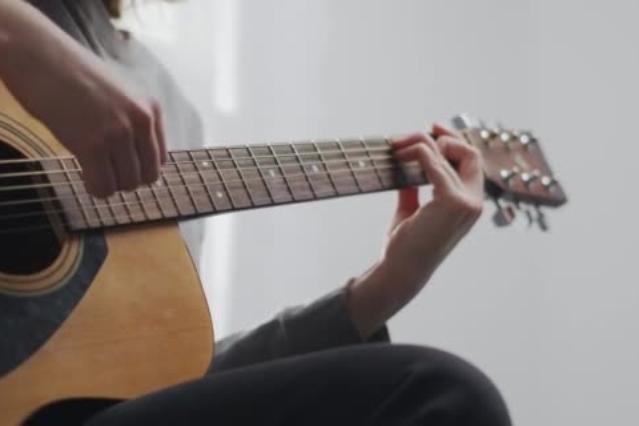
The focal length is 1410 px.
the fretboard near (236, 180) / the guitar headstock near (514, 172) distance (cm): 42
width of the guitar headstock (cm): 8
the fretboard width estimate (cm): 6
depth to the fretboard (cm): 140
